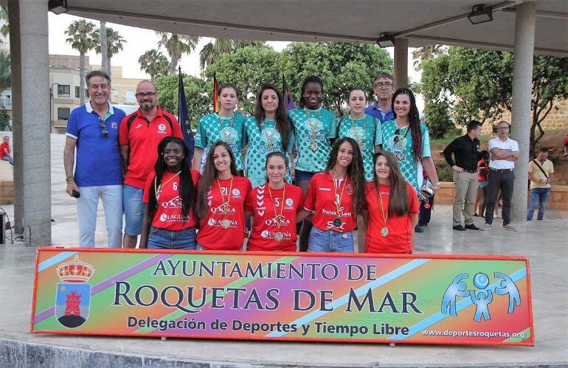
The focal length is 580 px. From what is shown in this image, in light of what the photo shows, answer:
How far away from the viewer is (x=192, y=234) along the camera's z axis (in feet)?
16.3

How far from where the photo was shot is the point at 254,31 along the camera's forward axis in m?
12.7

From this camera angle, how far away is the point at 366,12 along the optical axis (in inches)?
440

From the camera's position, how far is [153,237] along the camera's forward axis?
4941 millimetres

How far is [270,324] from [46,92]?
5.15 metres

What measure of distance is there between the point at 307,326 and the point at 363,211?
1.23 metres

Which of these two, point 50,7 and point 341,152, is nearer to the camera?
point 341,152

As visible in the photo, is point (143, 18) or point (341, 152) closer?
point (341, 152)

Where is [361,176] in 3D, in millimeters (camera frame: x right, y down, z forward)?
(665, -64, 5004)

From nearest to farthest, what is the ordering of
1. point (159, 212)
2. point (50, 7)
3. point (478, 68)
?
point (159, 212)
point (50, 7)
point (478, 68)

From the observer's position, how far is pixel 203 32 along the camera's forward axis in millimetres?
13016

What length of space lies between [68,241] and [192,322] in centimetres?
516

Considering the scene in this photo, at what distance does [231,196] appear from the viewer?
4926 mm

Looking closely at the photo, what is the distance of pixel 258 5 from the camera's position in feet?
34.7

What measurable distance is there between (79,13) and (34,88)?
3.54 meters

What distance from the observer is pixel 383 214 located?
15.9 ft

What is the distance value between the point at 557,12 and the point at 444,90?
15469 millimetres

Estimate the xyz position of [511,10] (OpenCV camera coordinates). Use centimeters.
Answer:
(427, -325, 1088)

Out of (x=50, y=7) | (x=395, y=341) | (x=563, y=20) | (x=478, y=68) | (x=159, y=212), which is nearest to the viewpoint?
(x=395, y=341)

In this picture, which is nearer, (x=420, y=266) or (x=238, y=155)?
(x=420, y=266)

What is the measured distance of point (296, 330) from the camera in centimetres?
416

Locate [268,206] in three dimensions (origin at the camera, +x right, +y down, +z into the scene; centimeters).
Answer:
(-13, 19, 496)

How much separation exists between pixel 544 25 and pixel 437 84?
13.7m
